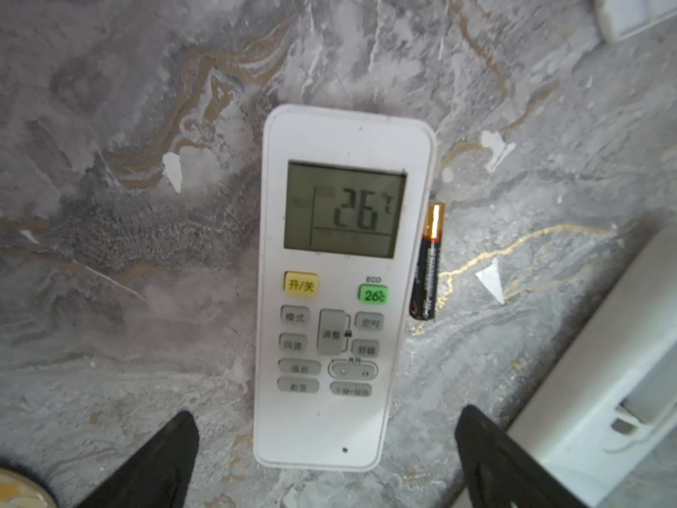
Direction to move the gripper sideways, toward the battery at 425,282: right.
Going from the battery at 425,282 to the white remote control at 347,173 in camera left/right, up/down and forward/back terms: 0.03m left, 0.03m up and 0.02m back.
